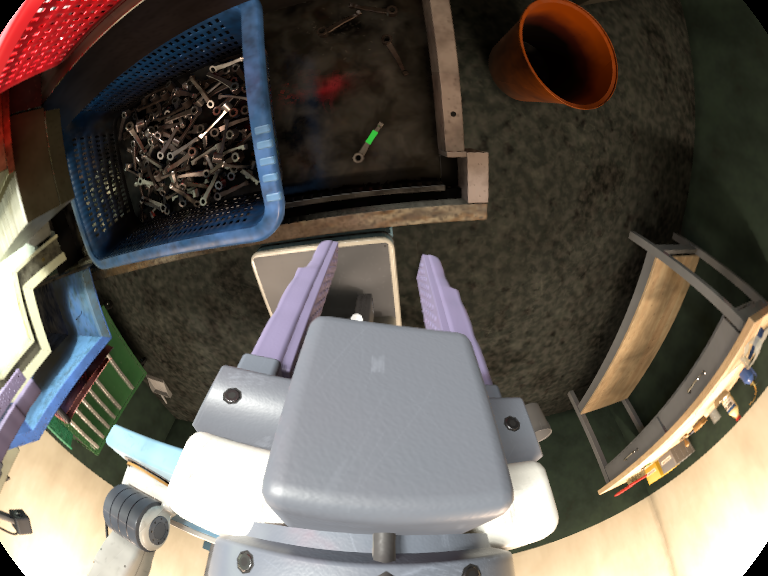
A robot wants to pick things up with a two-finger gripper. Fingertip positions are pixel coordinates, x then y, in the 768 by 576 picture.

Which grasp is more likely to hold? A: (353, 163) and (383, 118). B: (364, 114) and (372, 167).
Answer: A

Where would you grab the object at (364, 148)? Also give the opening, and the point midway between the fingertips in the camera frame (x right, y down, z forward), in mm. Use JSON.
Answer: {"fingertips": [[354, 164], [385, 118]], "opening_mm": 87, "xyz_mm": [-22, -223, 382]}

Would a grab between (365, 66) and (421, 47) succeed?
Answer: No

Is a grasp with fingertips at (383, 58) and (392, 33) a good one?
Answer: Yes

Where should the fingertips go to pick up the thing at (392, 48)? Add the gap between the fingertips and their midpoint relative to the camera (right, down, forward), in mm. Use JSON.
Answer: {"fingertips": [[388, 31], [397, 82]], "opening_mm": 89, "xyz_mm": [14, -342, 309]}

